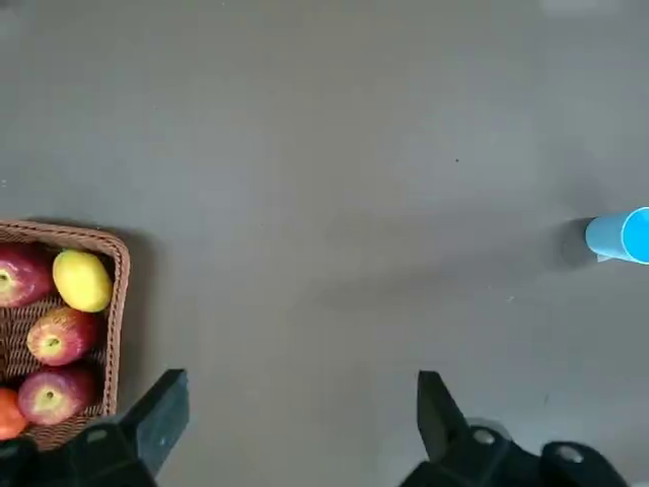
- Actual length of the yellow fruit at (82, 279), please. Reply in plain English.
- Around 0.084 meters long.
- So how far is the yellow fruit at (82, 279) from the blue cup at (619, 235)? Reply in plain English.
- Approximately 0.704 meters.
